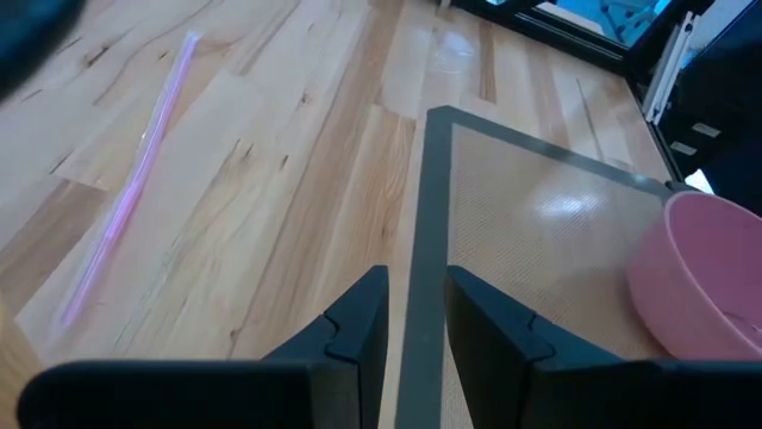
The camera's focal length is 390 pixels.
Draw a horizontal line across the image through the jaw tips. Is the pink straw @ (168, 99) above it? yes
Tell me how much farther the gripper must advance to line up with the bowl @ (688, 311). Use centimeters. 11.6
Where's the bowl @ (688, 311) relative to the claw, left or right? right
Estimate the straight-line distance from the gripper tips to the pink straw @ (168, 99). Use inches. 10.9
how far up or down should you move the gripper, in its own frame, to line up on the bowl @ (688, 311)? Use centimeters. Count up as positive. -8.6
